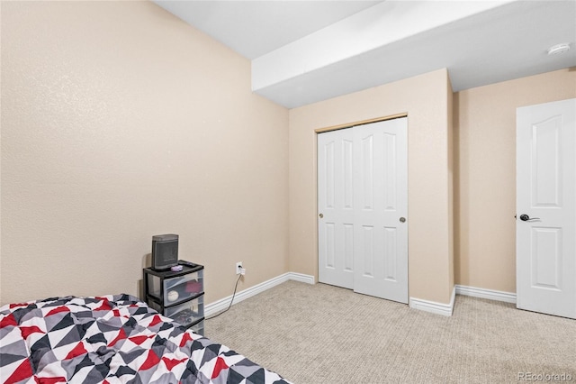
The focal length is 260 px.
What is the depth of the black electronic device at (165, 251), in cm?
199.0
